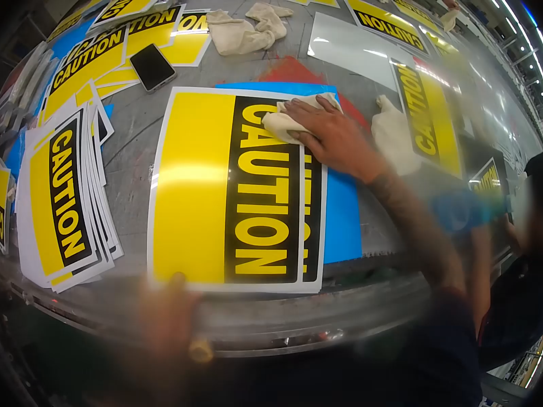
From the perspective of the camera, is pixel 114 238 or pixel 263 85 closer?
pixel 114 238

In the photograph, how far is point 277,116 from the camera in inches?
12.56

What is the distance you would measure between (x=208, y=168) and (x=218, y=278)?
0.174 m

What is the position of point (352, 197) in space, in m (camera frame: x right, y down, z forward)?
(0.145, -0.011, 0.355)

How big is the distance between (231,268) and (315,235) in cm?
14.6

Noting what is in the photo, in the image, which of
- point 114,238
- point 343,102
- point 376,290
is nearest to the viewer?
point 114,238

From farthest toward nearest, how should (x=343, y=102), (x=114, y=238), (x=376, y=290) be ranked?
(x=343, y=102) → (x=376, y=290) → (x=114, y=238)

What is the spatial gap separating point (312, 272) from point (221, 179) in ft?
0.694

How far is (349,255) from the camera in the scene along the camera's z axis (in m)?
0.343

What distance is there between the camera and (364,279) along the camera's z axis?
34.8 centimetres

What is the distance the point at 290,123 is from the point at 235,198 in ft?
0.487

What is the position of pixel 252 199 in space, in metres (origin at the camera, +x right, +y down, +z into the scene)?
(-0.031, -0.006, 0.328)

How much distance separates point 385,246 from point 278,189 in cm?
23.3

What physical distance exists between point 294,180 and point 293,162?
0.105 ft

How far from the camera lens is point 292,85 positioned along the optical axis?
367 millimetres

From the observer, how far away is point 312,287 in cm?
32.2

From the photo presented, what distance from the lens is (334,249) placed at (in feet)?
1.112

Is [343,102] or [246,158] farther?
[343,102]

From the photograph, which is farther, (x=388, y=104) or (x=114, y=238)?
(x=388, y=104)

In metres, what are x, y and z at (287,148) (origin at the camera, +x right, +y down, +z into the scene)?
(0.028, -0.092, 0.345)

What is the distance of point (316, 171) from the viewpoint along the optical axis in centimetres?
34.7

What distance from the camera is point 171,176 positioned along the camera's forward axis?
298 mm

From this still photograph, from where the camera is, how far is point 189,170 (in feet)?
1.009
